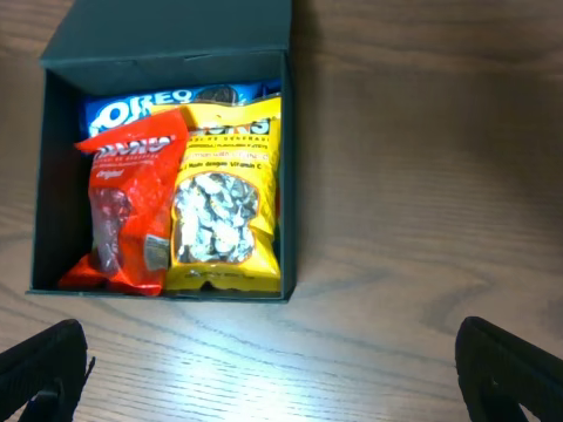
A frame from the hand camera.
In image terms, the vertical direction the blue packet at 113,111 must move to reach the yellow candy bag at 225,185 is down.
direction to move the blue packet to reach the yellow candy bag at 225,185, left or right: right
